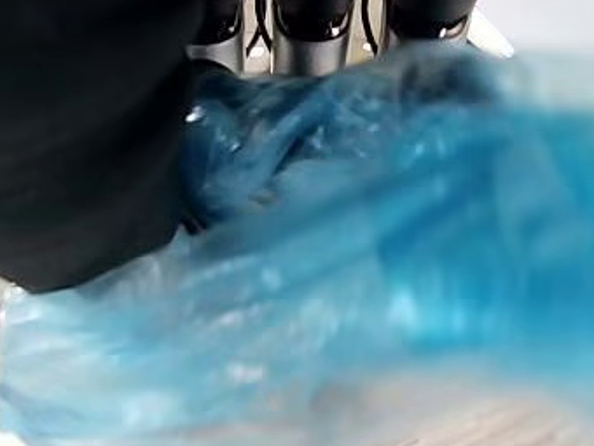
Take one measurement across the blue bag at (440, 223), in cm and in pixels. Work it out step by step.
Real span ~ 6.2 cm
Edge pixels: (425, 416), (454, 48)
Apparent span = sqrt((454 - 425)**2 + (416 - 48)**2) = 369 px
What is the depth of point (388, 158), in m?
0.083
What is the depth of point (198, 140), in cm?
9.0
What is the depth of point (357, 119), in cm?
8.6
